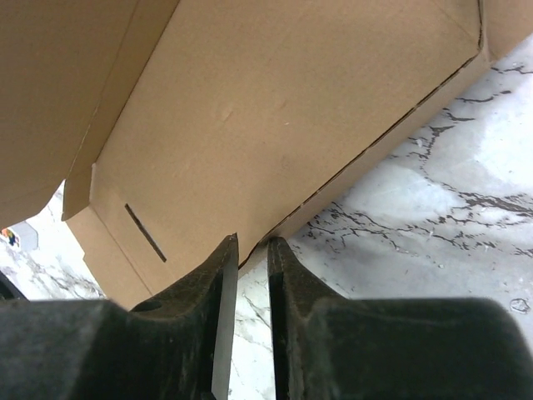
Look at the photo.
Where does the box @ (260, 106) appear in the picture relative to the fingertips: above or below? The box @ (260, 106) appears above the fingertips in the picture.
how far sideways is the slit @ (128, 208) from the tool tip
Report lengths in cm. Around 8.8 centimetres to the left.
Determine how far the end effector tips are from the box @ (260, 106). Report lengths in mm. Close to 63 millimetres.
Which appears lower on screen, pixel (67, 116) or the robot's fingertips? In the camera image, the robot's fingertips appear lower than pixel (67, 116).
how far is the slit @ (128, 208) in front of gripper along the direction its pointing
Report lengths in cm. Around 5.9 centimetres to go.
